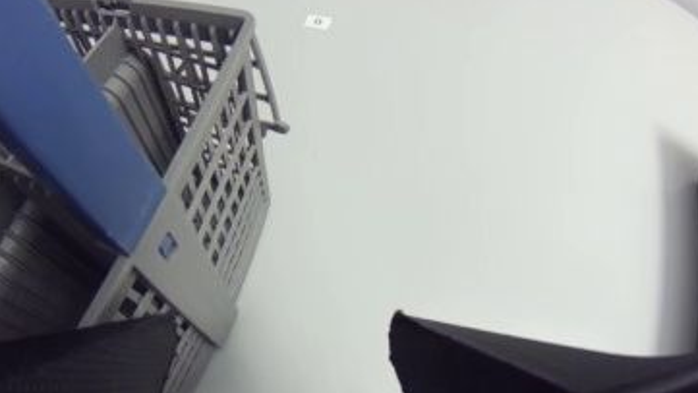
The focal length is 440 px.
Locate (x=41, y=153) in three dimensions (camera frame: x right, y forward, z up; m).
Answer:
(-0.057, 0.068, 0.009)

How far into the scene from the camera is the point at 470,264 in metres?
0.219

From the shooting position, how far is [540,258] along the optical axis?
223mm

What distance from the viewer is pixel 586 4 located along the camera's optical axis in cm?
35.6

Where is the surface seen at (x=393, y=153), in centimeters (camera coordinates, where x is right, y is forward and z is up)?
(2.5, 24.9, 2.4)

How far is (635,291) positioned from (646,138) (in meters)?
0.127

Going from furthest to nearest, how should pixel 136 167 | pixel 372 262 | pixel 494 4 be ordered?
pixel 494 4
pixel 372 262
pixel 136 167

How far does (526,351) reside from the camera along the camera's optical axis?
6.8 centimetres

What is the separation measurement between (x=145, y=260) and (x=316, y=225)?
0.405 feet

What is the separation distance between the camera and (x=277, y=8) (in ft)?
1.016

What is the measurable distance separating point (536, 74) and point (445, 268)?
0.171 meters

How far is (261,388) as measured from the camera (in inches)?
7.16

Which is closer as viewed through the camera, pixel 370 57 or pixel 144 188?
pixel 144 188

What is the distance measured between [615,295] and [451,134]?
0.450 ft

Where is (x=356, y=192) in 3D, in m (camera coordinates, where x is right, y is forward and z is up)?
(0.004, 0.235, 0.002)

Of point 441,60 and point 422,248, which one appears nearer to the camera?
point 422,248

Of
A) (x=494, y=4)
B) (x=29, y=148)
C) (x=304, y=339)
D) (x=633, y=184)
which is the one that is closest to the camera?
(x=29, y=148)

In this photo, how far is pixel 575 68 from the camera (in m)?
0.303

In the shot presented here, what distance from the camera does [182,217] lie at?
0.121 m

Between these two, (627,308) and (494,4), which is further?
(494,4)

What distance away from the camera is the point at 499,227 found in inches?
9.06

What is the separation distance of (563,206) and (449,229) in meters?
0.077

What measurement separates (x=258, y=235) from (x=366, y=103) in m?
0.108
